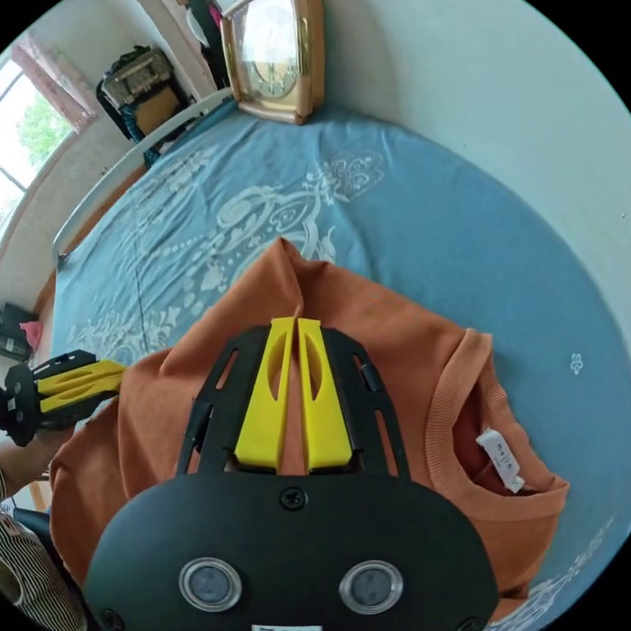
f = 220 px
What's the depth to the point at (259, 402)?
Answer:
71 millimeters.
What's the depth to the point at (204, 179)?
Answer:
341 millimeters.
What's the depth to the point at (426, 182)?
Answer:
230 millimeters.
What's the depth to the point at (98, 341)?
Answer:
263 millimeters.
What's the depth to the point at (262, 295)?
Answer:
189 millimeters.
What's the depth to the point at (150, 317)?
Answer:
250 millimeters.
